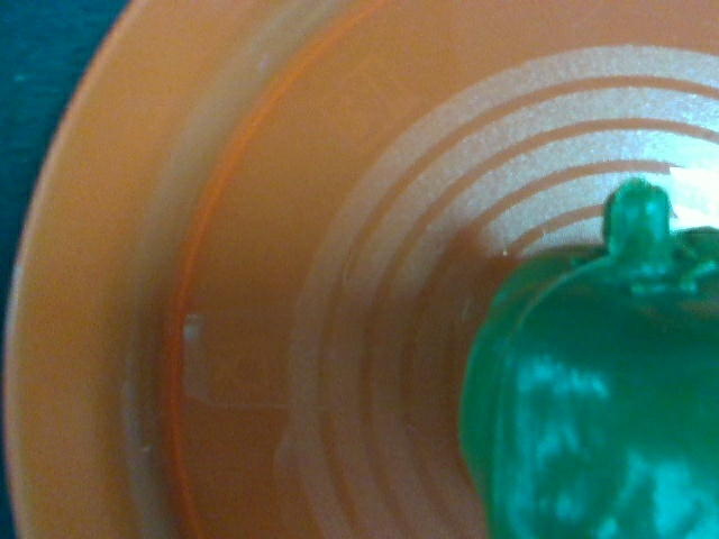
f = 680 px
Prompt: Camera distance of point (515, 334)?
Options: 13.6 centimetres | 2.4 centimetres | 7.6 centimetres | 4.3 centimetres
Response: 7.6 centimetres

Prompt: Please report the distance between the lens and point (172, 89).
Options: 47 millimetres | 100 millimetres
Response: 100 millimetres

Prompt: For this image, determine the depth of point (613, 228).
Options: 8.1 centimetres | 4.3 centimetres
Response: 8.1 centimetres

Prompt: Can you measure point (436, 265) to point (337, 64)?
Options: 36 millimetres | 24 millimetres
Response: 36 millimetres

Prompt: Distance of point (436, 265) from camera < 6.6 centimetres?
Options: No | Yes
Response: No

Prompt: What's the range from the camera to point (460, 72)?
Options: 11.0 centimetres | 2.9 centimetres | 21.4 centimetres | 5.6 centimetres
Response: 11.0 centimetres

